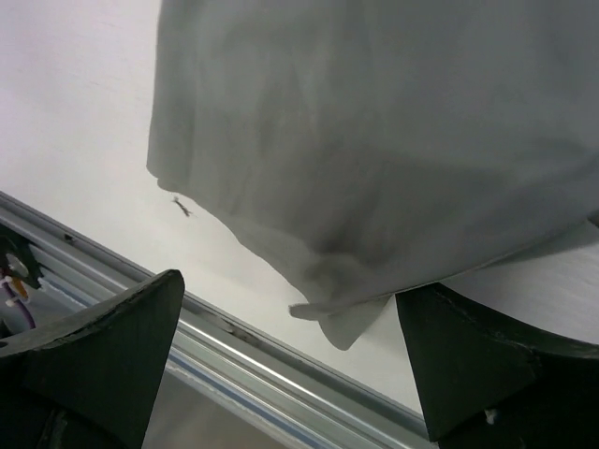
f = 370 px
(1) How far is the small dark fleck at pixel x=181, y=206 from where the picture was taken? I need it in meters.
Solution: ~0.201m
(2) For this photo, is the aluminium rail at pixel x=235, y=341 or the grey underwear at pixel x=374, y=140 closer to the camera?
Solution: the grey underwear
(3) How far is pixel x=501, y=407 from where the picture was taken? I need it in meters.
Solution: ~0.072m
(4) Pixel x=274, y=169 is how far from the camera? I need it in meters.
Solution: ~0.152m
